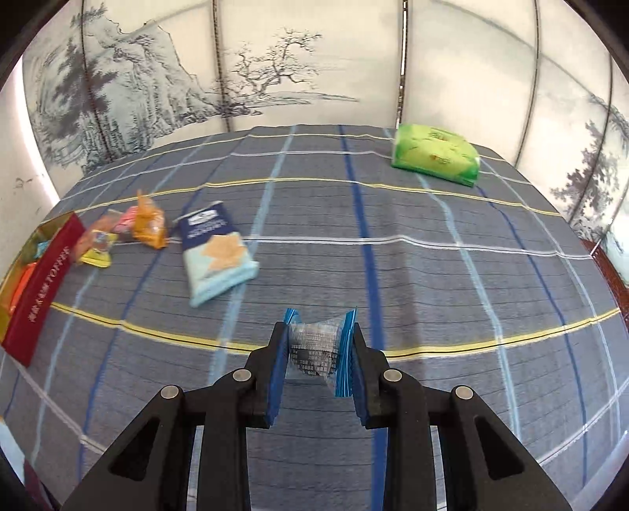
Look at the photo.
(1) I'm trying to figure out how much farther back pixel (329, 76) is than pixel (336, 212). Any idea in cm? A rough figure will do.
Solution: ~24 cm
(2) Quick one: depth of pixel (172, 243) in cm? A rough figure will do.
Solution: ~23 cm
(3) Less than 14 cm between the lens and pixel (208, 200)? Return a boolean.
Solution: False
(4) ok so pixel (435, 418) and pixel (282, 469), which one is further away from the camera in this shot
Solution: Pixel (282, 469)
(5) Calculate the distance from pixel (435, 418) to pixel (172, 243). Report lengths in cm. A rough figure will do.
Solution: ~27 cm
